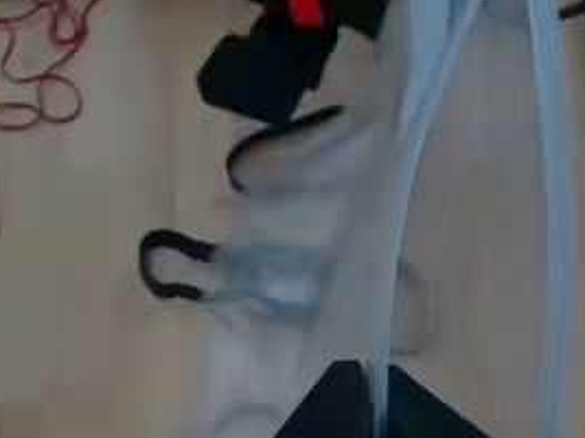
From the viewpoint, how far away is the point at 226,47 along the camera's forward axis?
0.441 m

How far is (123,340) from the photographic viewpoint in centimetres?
49.1

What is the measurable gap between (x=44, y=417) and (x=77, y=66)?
28.9 centimetres

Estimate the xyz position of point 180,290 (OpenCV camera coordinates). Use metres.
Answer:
(-0.080, 0.051, 0.505)

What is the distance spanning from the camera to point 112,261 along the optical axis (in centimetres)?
51.8

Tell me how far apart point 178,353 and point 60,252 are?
12.0 cm

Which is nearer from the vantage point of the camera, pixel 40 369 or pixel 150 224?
pixel 40 369

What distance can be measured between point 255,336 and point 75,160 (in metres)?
0.202

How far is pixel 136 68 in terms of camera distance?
0.595 metres

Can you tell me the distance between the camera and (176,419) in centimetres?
46.5

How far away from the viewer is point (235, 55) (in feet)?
1.445

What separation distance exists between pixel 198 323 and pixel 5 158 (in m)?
0.208

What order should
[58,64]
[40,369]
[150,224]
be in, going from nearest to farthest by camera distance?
1. [40,369]
2. [150,224]
3. [58,64]

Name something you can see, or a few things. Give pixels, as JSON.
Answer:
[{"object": "clear bag", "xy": [461, 141]}]

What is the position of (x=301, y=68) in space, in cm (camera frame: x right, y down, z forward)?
(0.5, -9.1, 44.4)

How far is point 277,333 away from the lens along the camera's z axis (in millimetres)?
490

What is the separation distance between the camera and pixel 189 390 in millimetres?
474
